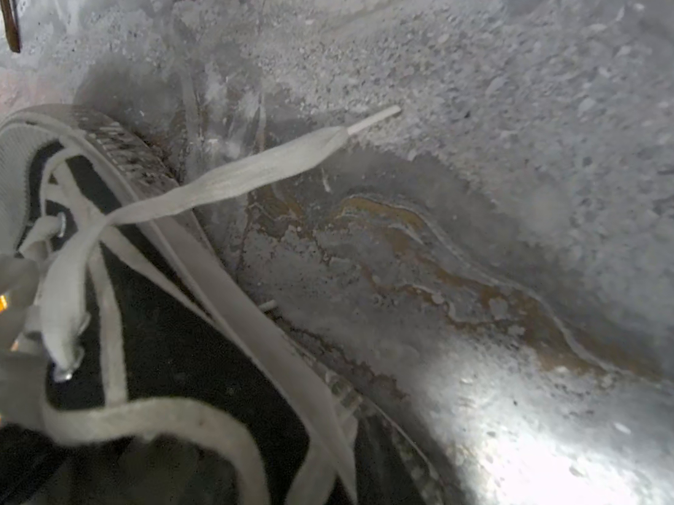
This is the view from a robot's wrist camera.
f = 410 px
The shoe seen at (234, 473), left of the hand or right of it? left
